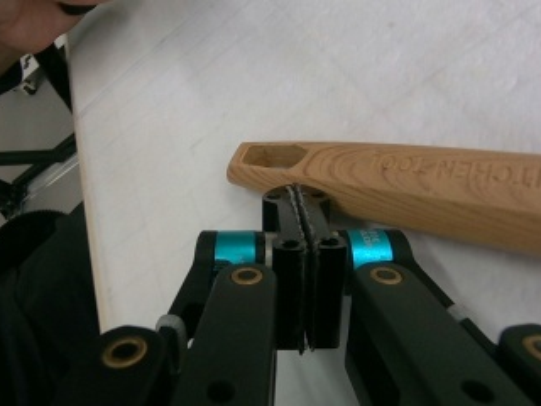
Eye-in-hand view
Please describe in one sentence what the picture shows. The picture shows a black gripper with bright blue accents in front of a wooden handle with engraved lettering on a white surface, with part of a person's hand visible at the upper left.
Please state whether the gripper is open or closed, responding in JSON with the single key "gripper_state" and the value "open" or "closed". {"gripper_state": "closed"}
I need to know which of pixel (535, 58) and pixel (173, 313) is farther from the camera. Comparing pixel (173, 313) and pixel (535, 58), the more distant object is pixel (535, 58).
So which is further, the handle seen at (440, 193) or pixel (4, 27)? Of the pair the handle seen at (440, 193) and pixel (4, 27), the one farther out is pixel (4, 27).
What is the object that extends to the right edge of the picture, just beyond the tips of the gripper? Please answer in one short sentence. It is the wooden handle of a kitchen tool.
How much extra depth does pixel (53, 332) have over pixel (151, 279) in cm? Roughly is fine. The depth offset of pixel (53, 332) relative to pixel (151, 279) is 10 cm.
